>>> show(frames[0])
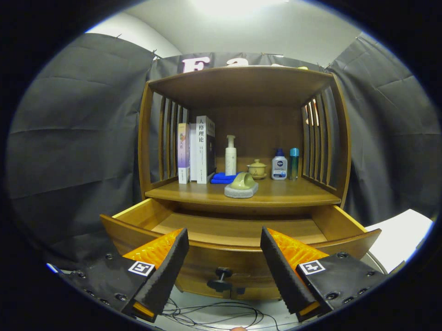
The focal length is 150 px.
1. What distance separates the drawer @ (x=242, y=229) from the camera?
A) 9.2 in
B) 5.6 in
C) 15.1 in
C
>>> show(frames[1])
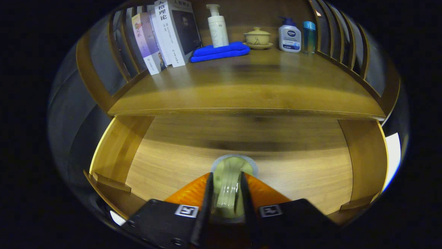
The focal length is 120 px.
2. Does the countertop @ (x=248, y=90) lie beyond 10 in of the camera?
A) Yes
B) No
B
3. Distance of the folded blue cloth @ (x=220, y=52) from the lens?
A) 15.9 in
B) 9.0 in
B
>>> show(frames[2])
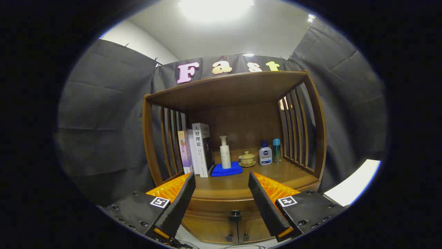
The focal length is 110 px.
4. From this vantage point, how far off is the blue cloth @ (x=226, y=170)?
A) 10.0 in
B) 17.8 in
B
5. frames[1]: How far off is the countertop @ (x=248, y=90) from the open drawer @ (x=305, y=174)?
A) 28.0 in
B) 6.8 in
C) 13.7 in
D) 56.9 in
B
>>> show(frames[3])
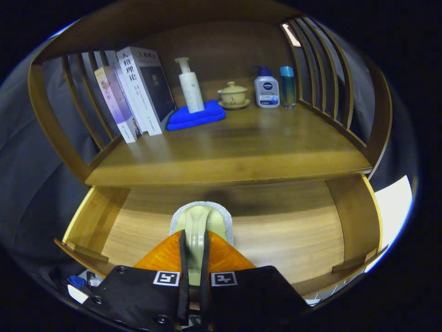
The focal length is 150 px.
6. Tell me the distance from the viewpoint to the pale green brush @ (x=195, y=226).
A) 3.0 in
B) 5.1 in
B
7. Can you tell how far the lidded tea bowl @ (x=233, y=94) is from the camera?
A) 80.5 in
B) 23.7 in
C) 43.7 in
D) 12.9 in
D
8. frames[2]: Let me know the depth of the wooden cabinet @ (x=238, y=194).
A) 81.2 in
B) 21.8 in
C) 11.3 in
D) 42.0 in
C
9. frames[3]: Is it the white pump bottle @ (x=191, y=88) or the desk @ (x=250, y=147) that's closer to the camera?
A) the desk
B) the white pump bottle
A
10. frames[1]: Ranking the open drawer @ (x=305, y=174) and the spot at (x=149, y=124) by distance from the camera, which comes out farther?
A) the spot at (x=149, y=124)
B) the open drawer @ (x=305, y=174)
A
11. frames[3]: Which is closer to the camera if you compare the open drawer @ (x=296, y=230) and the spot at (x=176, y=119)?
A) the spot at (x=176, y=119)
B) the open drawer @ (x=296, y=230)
B
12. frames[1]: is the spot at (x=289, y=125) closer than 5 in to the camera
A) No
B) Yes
A
